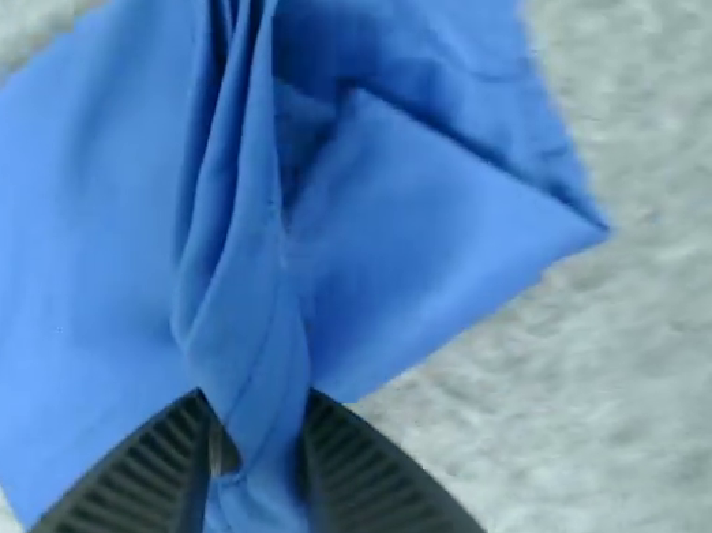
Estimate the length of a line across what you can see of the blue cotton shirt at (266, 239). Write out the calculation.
Real size ≈ 13.4 cm
Endpoints: (98, 7), (375, 389)
Apparent size = √((375 − 98)² + (389 − 7)²) = 472 px
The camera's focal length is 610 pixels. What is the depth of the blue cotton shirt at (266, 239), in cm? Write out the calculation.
Depth = focal length × real size / apparent size = 610 × 13.4 / 472 = 17.3 cm
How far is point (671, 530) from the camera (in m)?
0.20
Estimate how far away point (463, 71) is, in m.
0.16
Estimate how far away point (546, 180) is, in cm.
16.8
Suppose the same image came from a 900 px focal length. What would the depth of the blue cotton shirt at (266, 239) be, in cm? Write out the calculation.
Depth = focal length × real size / apparent size = 900 × 13.4 / 472 = 25.6 cm
